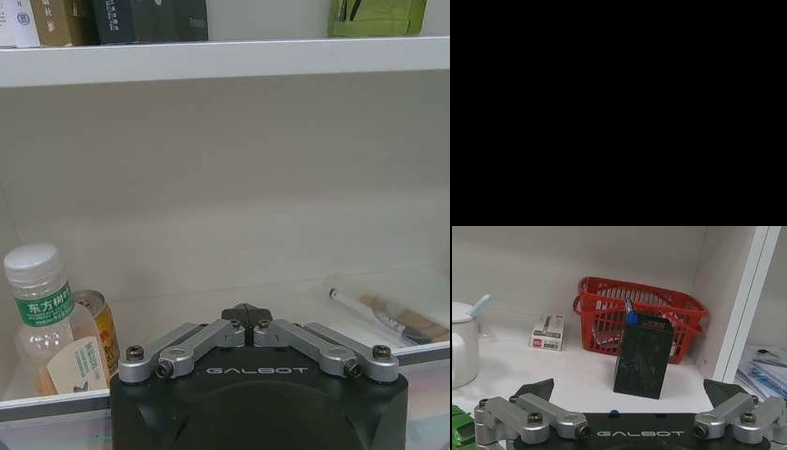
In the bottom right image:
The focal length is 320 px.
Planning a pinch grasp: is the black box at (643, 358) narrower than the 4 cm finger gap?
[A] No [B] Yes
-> A
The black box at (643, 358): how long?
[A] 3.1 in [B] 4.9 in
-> B
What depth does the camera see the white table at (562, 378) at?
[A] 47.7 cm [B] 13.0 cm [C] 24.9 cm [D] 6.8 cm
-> A
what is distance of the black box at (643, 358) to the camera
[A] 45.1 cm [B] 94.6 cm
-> A
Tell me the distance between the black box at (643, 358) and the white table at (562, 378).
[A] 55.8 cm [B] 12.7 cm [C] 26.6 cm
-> B
